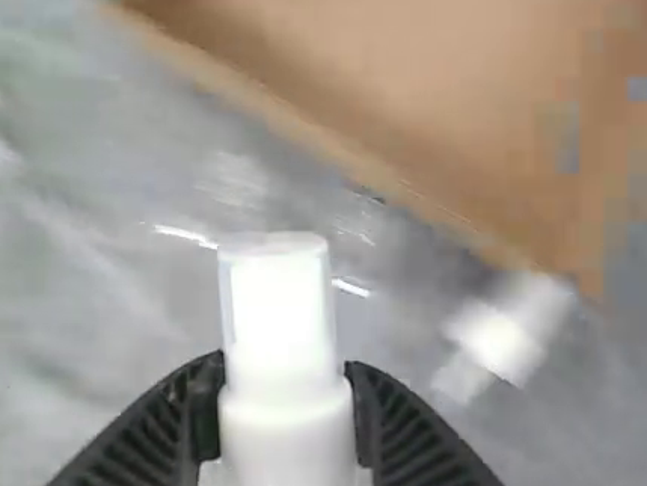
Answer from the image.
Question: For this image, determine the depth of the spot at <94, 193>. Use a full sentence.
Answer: From where the picture was taken, the spot at <94, 193> is about 235mm away.

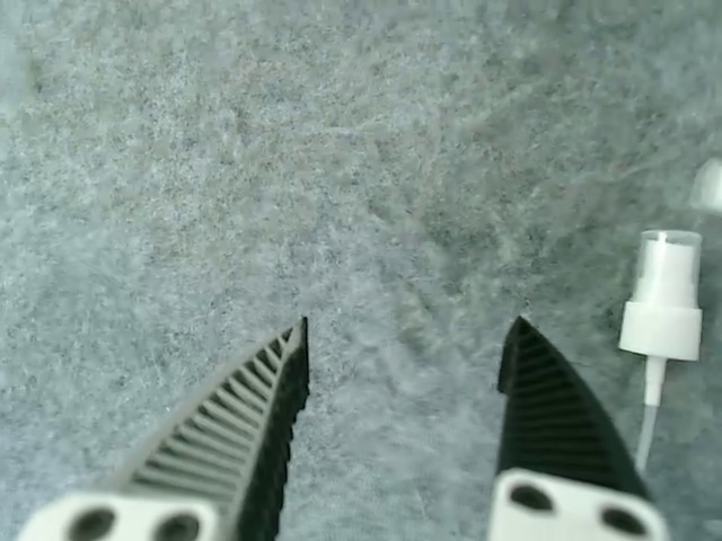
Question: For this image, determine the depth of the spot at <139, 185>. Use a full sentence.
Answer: From where the picture was taken, the spot at <139, 185> is about 207mm away.

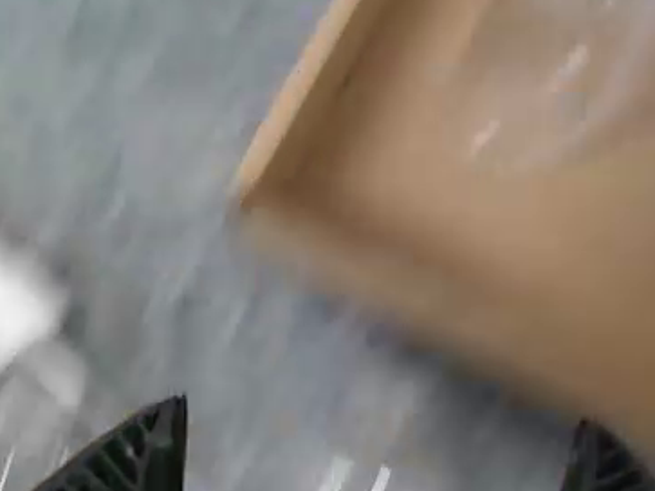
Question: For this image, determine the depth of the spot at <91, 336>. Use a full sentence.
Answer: From where the picture was taken, the spot at <91, 336> is about 217mm away.

